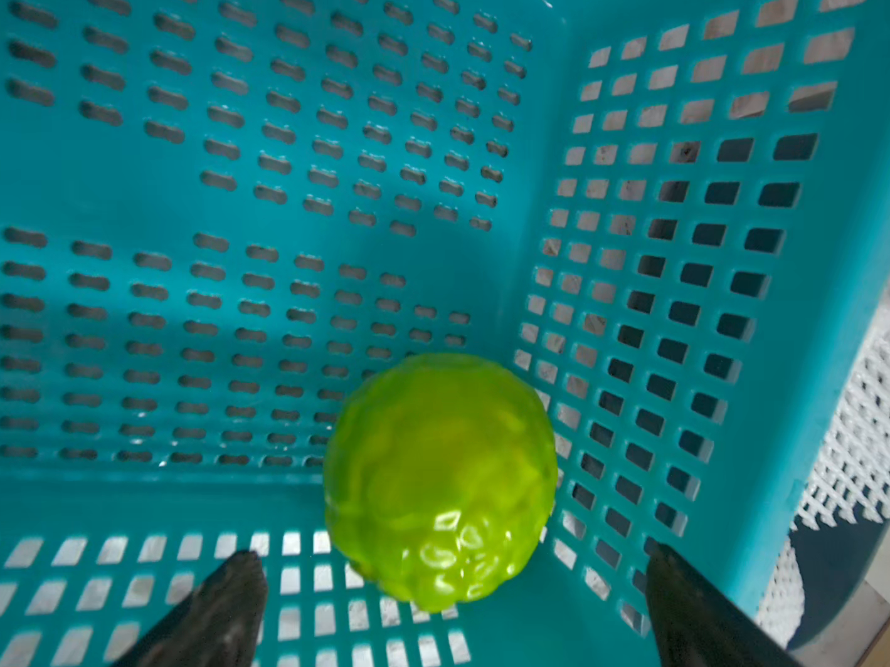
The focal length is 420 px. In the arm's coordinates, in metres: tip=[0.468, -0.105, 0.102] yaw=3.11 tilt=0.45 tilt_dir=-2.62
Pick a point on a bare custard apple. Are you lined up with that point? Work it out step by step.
Bare custard apple: pixel (438, 480)
Spot straight below the gripper: (437, 533)
Gap right in the image ≈ 0.002 m
Gap up in the image ≈ 0.011 m
Image right, in the arm's axes = (cos(yaw), sin(yaw)) = (cos(3.11), sin(3.11)) = (-1.000, 0.032)
Image up, in the arm's axes = (-sin(yaw), cos(yaw)) = (-0.032, -1.000)
Move = gap right × image right + gap up × image up = 0.002 × (-1.000, 0.032) + 0.011 × (-0.032, -1.000) = (-0.002, -0.011) m
New position = tip + move = (0.468, -0.105) + (-0.002, -0.011) = (0.466, -0.116) m
Length of the move = √((-0.002)² + (-0.011)²) = 0.011 m
Lined up (within 0.02 m)? 0.011 < 0.02, so yes
